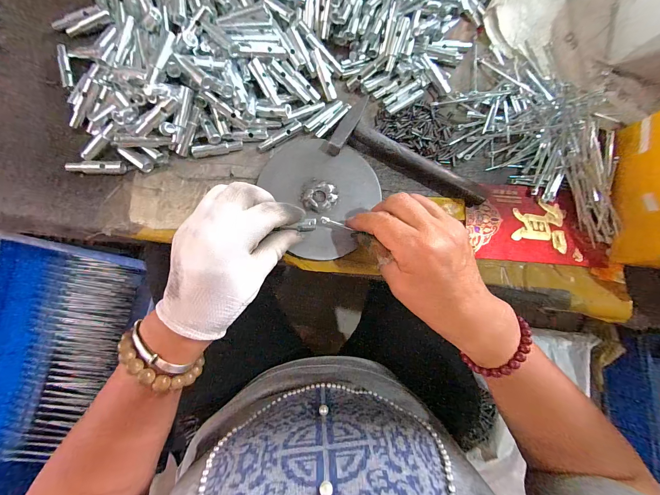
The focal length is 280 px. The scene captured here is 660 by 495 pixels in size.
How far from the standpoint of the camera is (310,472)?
0.22 meters

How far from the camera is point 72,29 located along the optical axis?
0.29 metres

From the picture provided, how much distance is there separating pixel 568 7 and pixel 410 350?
56.4 centimetres

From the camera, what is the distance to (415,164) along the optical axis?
0.973ft

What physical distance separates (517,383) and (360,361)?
20.7 centimetres

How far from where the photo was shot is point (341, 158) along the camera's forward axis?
0.984 feet

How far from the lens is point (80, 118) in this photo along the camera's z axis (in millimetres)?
273

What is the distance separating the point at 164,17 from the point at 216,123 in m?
0.12

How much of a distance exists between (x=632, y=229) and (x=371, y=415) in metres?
0.34

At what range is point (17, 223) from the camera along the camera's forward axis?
27.3 cm

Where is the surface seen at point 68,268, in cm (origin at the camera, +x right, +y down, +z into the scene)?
(-47.6, 3.9, 50.6)

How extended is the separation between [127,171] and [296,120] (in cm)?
18.0

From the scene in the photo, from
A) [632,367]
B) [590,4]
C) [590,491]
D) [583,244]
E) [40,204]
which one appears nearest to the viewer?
[590,491]

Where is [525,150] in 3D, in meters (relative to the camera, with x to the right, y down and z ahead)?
(0.224, -0.111, 0.318)

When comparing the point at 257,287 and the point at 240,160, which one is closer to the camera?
the point at 257,287

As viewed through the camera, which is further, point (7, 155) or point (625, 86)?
point (625, 86)

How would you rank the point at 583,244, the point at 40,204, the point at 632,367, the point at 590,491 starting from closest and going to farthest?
the point at 590,491, the point at 40,204, the point at 583,244, the point at 632,367

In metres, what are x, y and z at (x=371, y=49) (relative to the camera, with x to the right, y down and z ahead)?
(0.046, -0.220, 0.309)

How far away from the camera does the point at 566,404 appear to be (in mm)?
246

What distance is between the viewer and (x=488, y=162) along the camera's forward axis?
0.32m

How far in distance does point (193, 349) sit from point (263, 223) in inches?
4.89

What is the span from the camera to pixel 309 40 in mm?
297
